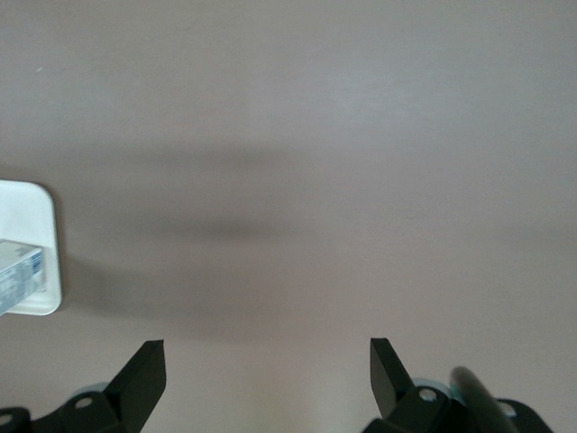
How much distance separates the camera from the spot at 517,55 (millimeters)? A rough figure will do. 447 millimeters
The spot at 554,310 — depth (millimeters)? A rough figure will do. 537 millimeters
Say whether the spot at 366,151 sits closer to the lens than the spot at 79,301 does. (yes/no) Yes
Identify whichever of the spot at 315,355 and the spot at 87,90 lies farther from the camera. The spot at 315,355
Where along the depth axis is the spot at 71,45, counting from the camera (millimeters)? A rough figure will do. 469 millimeters
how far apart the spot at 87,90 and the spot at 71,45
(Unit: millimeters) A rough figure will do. 59 millimeters
